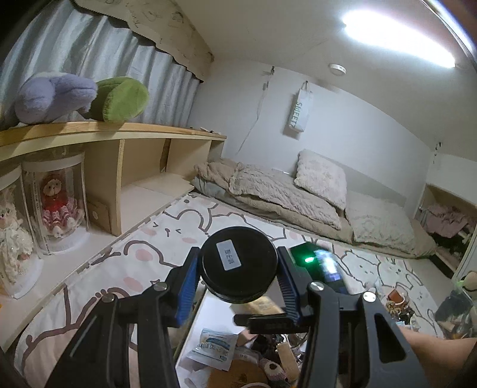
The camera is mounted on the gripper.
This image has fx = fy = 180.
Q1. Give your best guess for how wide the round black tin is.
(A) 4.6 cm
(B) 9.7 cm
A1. (A) 4.6 cm

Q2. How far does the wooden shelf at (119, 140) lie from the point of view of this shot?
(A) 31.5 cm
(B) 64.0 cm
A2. (A) 31.5 cm

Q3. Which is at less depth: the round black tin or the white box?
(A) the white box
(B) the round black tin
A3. (B) the round black tin

